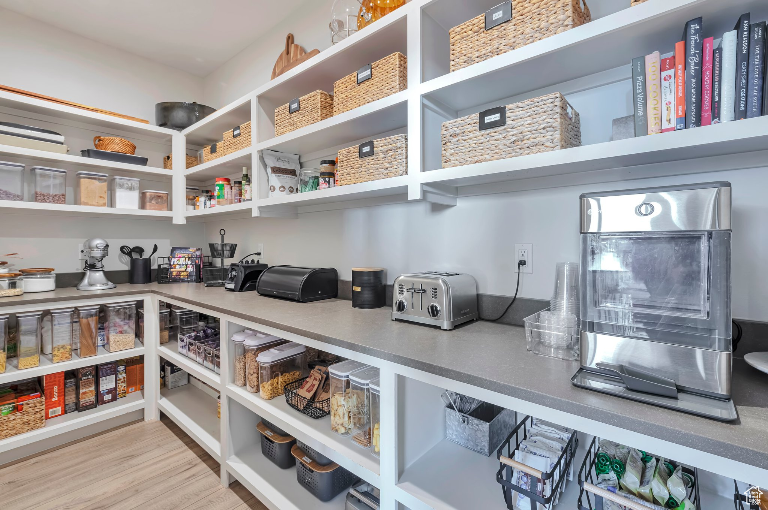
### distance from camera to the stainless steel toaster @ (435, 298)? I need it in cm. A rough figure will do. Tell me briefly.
126 cm from the camera.

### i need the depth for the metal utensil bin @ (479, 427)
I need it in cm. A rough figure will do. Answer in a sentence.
It's about 119 cm away.

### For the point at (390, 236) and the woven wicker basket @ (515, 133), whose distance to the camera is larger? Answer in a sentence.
That would be the point at (390, 236).

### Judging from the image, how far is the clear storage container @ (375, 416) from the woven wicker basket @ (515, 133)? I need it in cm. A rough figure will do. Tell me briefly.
About 89 cm apart.

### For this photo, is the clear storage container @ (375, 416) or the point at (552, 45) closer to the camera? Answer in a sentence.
The point at (552, 45) sits closer.

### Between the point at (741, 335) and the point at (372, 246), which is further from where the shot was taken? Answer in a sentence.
The point at (372, 246) is further away.

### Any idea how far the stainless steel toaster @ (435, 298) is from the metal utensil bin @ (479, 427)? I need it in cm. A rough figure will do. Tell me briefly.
Estimated: 39 cm.

